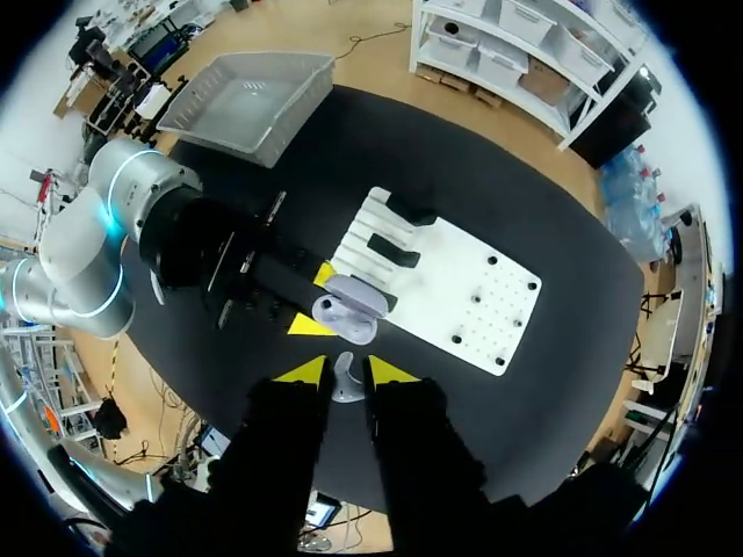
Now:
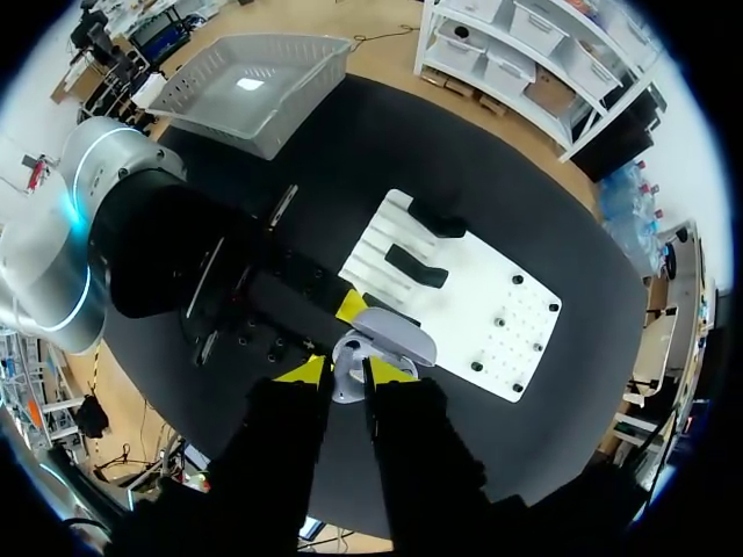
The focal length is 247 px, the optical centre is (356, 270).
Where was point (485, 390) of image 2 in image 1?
[467, 362]
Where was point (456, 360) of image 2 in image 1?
[436, 333]
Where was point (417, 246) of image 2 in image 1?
[396, 234]
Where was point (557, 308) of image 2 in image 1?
[536, 286]
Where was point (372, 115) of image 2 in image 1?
[356, 122]
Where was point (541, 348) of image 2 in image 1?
[522, 324]
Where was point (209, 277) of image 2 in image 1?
[225, 259]
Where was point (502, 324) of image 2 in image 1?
[478, 301]
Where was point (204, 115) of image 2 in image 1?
[210, 131]
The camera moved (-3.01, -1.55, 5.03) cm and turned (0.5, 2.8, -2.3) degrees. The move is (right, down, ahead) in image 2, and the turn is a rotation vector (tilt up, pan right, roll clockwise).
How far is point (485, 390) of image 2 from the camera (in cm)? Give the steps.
Match in image 1: (467, 362)
Lens distortion: too large to triangulate
Depth by eye ≈ 25.5 cm
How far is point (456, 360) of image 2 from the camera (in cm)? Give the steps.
Match in image 1: (436, 333)
Lens distortion: too large to triangulate
Depth by eye ≈ 25.9 cm
